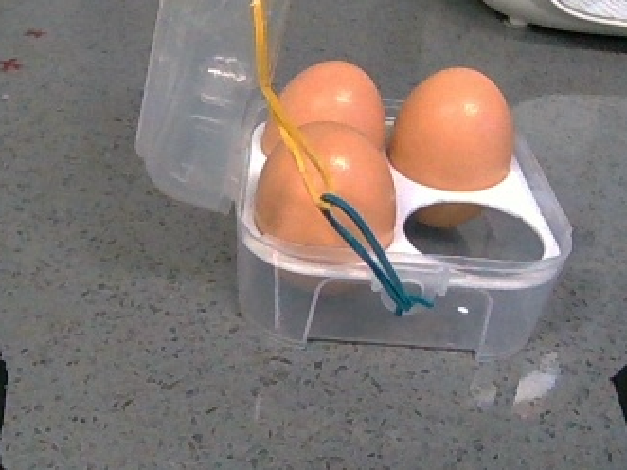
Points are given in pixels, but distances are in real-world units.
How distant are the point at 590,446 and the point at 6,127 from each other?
0.26 m

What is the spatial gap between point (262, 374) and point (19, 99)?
0.21m

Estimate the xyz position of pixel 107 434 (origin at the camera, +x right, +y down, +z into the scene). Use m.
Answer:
(-0.055, 0.053, 0.198)

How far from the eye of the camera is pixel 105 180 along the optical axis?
0.30 meters

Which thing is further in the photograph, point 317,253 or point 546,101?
point 546,101

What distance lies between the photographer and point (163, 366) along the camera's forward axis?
0.723 ft

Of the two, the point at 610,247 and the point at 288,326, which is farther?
the point at 610,247

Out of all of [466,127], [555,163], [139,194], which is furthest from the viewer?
[555,163]

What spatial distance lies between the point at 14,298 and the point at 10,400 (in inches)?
1.73

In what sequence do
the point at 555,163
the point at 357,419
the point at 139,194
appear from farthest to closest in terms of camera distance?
1. the point at 555,163
2. the point at 139,194
3. the point at 357,419

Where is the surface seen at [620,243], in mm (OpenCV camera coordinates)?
(118, 3, 303)

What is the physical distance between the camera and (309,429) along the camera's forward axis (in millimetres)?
208

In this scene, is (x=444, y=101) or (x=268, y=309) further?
(x=444, y=101)

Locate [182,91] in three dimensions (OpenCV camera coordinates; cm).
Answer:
(-3.5, -3.8, 19.7)

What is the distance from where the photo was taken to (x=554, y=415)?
0.733 ft

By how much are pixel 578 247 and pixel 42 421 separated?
204 millimetres

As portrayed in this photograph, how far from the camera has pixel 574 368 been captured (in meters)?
0.24

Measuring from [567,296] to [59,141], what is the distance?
0.21m

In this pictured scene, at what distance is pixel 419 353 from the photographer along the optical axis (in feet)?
0.78

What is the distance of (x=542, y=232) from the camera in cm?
24.1

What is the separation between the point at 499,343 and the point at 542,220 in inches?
1.65

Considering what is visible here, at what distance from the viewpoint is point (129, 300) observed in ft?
0.79

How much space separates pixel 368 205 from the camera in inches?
8.56
